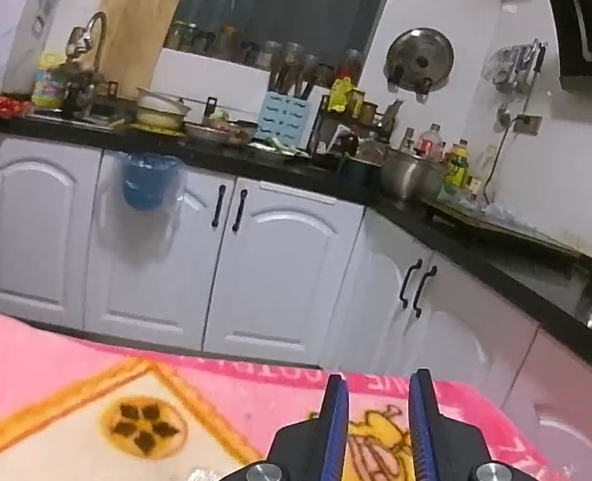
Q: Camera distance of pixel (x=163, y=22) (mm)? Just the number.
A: 1614
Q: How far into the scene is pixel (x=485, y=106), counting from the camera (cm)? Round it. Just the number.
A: 178
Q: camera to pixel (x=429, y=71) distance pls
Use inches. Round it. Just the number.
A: 71
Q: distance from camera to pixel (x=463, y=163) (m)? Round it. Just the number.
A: 1.66
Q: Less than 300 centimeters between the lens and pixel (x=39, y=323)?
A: Yes.
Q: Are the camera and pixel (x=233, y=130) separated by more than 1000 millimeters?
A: Yes.
